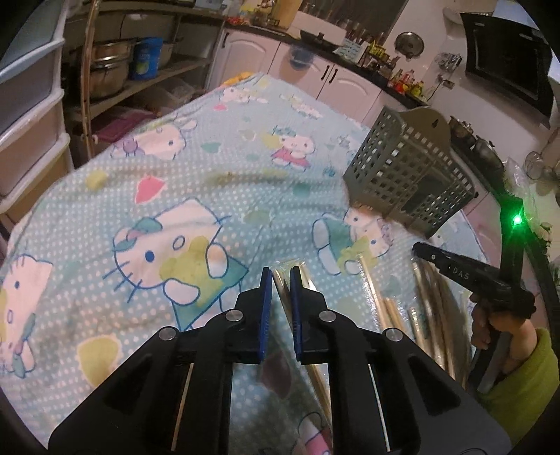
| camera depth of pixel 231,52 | 115cm |
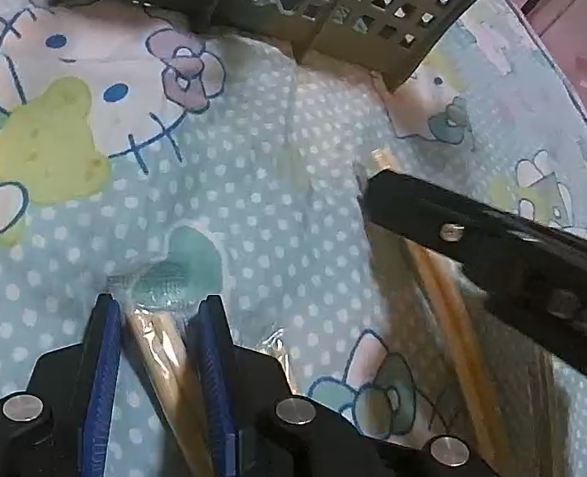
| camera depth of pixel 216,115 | 16cm |
